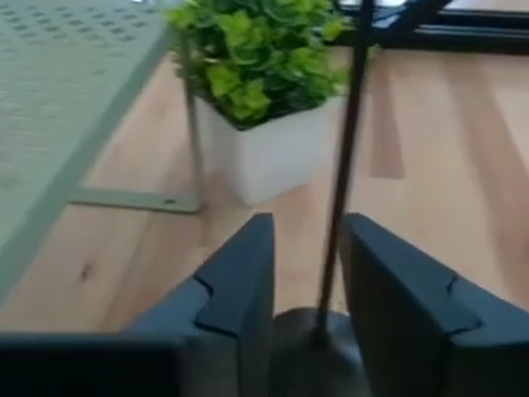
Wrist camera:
The plant, relative to the gripper: left side or right side? Reply in plain English.
For alignment with the plant, the direction of travel is left.

up or down in the cam view to aim at the plant
Reply in plain English.
Per the wrist feed, pointing the jaws at the plant needs a move up.

Would moving the gripper 40 cm in its pointing direction leave it still before the plant? Yes or no?
no

